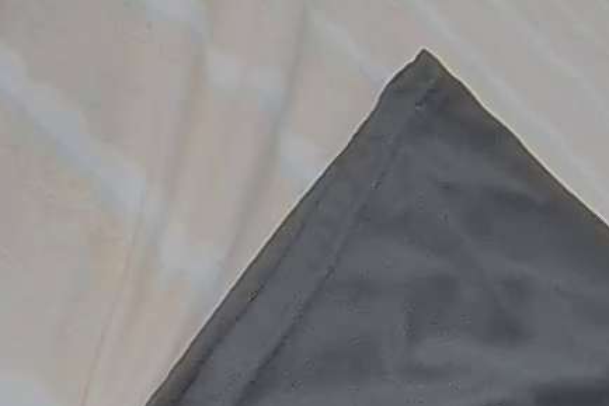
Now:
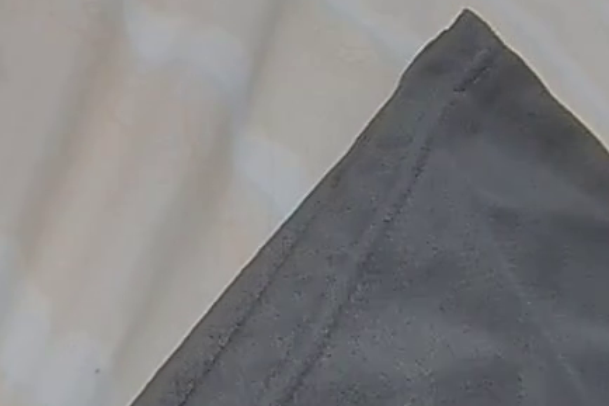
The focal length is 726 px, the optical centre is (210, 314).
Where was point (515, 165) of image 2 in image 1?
[458, 154]
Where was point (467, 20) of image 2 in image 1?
[424, 56]
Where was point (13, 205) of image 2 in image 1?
[157, 172]
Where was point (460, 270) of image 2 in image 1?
[421, 219]
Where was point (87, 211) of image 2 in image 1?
[199, 177]
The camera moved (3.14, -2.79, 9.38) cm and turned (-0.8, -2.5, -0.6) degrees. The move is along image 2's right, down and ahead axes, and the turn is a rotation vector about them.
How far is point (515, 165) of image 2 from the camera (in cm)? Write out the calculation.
Match in image 1: (458, 154)
Lens distortion: too large to triangulate
Depth by eye ~ 19.4 cm
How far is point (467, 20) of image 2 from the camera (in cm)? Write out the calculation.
Match in image 1: (424, 56)
Lens distortion: too large to triangulate
Depth by eye ~ 21.5 cm
